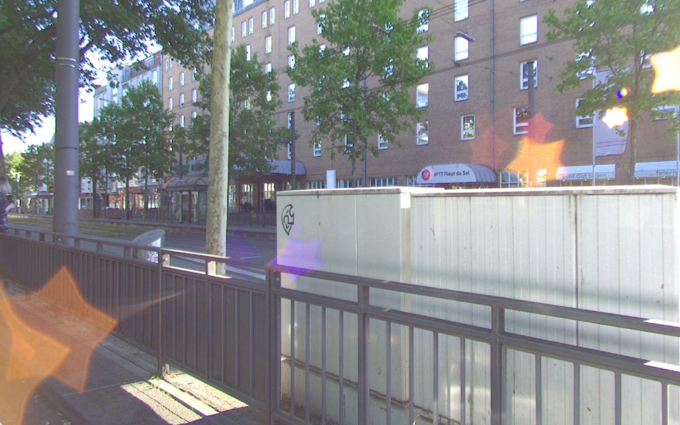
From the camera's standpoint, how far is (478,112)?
1227 inches

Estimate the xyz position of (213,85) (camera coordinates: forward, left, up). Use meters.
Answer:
(4.25, 1.14, 1.12)

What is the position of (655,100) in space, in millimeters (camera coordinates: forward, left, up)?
(10902, -7616, 2636)

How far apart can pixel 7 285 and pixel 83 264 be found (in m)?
3.91

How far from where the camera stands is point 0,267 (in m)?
7.95

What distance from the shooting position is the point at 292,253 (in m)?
16.1

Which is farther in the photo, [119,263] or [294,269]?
[294,269]

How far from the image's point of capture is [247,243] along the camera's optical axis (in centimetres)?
2079

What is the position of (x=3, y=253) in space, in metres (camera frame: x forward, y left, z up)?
(7.71, 5.35, -0.62)

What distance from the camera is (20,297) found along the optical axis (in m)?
7.00

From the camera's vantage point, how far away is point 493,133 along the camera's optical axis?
30.3 metres

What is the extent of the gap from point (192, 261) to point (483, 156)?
2401 centimetres

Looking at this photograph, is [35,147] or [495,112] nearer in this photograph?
[495,112]

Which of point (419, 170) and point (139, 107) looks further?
point (139, 107)

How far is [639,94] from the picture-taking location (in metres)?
12.3

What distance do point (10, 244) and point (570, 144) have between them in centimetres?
2729

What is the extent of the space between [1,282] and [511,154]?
27.4m

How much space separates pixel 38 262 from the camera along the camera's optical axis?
6.34 metres

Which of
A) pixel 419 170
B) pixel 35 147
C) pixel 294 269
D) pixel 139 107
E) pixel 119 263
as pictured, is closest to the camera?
pixel 119 263

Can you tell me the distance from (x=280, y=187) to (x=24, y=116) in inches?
1866

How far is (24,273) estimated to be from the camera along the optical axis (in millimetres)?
6712

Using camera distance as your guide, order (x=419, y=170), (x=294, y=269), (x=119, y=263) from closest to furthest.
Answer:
(x=119, y=263)
(x=294, y=269)
(x=419, y=170)

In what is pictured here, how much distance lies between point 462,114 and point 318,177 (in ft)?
51.0
